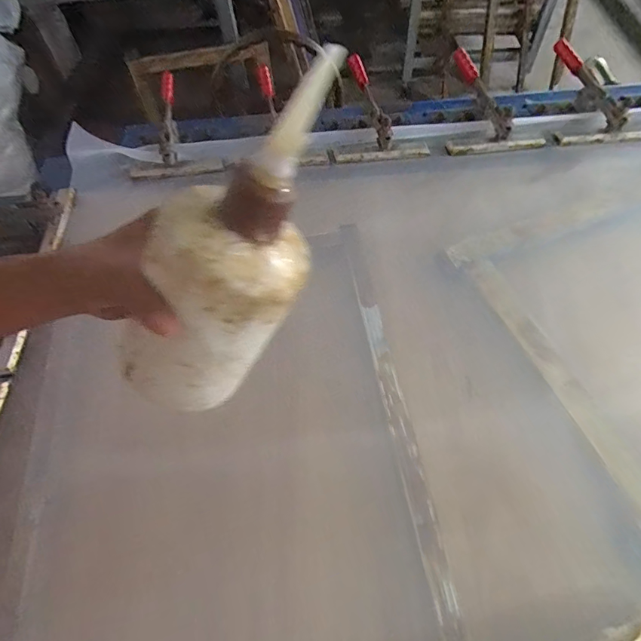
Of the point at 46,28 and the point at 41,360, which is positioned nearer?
the point at 41,360

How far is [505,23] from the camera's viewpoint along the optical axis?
5.935ft

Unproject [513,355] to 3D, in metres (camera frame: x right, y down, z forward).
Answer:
(0.221, 0.040, 0.483)

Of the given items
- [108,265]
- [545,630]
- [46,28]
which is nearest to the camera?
[108,265]

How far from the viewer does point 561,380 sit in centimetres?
46.5

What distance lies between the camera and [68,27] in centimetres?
132.4

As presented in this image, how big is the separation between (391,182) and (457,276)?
0.650 feet

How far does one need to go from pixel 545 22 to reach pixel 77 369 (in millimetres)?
2254

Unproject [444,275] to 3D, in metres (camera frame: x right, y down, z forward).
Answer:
(0.163, -0.059, 0.552)

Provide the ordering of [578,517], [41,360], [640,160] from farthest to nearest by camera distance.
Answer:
[640,160], [41,360], [578,517]

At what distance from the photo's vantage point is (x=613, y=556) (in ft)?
1.246

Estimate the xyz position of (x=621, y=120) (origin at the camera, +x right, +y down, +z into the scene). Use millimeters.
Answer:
(460, -306, 643)

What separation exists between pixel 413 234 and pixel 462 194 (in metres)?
0.116

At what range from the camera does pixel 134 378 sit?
0.994 ft

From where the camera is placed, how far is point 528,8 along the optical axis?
177.7 centimetres

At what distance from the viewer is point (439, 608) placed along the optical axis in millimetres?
365

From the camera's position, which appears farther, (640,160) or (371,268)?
(640,160)

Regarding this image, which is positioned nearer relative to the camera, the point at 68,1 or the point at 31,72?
the point at 68,1

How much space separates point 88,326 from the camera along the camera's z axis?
0.531 meters

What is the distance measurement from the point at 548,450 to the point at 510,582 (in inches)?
5.07

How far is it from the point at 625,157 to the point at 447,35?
152.5cm

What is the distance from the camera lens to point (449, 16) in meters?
1.747

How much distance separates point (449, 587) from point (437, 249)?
393 millimetres
